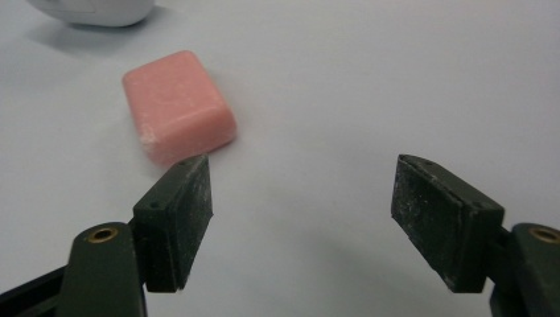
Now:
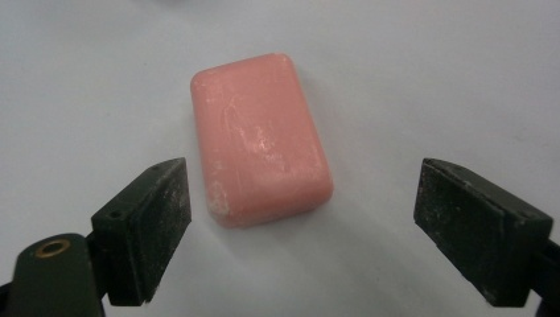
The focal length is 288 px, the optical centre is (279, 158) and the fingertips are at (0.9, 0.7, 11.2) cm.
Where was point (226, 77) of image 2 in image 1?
[147, 69]
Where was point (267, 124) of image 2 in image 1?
[179, 87]
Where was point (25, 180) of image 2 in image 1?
out of view
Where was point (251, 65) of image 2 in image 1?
[165, 59]
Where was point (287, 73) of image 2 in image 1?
[192, 59]
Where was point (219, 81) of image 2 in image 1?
[143, 72]
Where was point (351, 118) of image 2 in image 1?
[250, 87]
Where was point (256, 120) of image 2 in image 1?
[171, 87]
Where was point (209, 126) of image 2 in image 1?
[137, 97]
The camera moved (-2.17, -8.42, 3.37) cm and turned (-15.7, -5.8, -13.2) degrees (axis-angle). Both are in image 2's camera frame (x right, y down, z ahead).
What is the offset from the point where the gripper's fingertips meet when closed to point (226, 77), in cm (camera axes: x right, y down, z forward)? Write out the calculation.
Same point in image 1: (147, 69)
Lens distortion: small
With the camera's turn undone = (147, 69) rotated by (15.7, 5.8, 13.2) degrees = (200, -51)
Shift in y = -51 − 77 = -128 px
Pixels from centre = -51 − 158 = -209 px
Depth = (focal length × move down − pixels from centre × move ahead) / shift = (288 × (-8.42) − (-209) × 3.37) / (-128) = (-2424.96 − (-704.33)) / (-128) = -1720.63 / (-128) = 13.4 cm
Right of the camera = (x − centre x) × depth / focal length = (226 − 279) × 13.4 / 288 = -2.5 cm
Down from the camera = (y − centre y) × depth / focal length = (77 − 158) × 13.4 / 288 = -3.8 cm
Offset = (right, down, depth) − fingertips = (-2.5, -3.8, 13.4) − (0.9, 0.7, 11.2) = (-3.4, -4.5, 2.2) cm
Between the fingers? no
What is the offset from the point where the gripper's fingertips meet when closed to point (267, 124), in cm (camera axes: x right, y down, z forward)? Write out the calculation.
Same point in image 1: (179, 87)
Lens distortion: small
With the camera's turn undone = (179, 87) rotated by (15.7, 5.8, 13.2) degrees = (230, -22)
Shift in y = -22 − 124 = -146 px
Pixels from centre = -22 − 158 = -180 px
Depth = (focal length × move down − pixels from centre × move ahead) / shift = (288 × (-8.42) − (-180) × 3.37) / (-146) = (-2424.96 − (-606.6)) / (-146) = -1818.36 / (-146) = 12.5 cm
Right of the camera = (x − centre x) × depth / focal length = (267 − 279) × 12.5 / 288 = -0.5 cm
Down from the camera = (y − centre y) × depth / focal length = (124 − 158) × 12.5 / 288 = -1.5 cm
Offset = (right, down, depth) − fingertips = (-0.5, -1.5, 12.5) − (0.9, 0.7, 11.2) = (-1.4, -2.2, 1.3) cm
Between the fingers? no
